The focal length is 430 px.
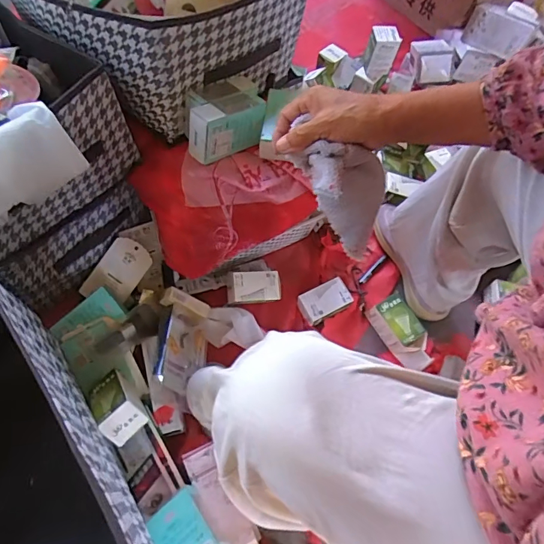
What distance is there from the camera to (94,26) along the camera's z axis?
498 millimetres

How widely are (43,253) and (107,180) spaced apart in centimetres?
15.1

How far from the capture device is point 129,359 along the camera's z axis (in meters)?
0.660

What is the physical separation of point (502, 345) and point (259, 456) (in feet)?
0.541

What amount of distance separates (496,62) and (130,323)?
0.919m

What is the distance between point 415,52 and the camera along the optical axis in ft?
3.151

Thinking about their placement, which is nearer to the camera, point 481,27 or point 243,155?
point 243,155

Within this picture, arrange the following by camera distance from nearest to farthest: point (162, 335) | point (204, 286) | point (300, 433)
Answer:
1. point (300, 433)
2. point (162, 335)
3. point (204, 286)

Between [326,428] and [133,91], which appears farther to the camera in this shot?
[133,91]

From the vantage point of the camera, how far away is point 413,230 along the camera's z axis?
2.363ft

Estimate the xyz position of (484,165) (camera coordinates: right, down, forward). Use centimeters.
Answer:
(24.0, -12.2, 49.3)

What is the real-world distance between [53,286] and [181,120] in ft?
1.123

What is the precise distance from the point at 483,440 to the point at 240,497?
16.6cm

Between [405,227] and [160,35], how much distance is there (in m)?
0.483

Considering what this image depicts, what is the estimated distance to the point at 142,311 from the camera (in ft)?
2.220

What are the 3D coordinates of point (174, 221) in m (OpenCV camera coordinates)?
(-0.142, -0.074, 0.603)

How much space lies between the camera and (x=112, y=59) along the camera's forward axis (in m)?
0.535

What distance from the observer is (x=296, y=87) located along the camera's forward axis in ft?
2.540

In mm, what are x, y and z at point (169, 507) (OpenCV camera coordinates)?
(-131, 293, 561)

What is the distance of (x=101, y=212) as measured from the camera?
0.670 meters

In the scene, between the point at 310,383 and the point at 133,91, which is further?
the point at 133,91

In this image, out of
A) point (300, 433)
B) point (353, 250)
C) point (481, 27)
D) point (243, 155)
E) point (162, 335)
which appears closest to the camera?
point (300, 433)

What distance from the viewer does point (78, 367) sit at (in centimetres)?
62.8
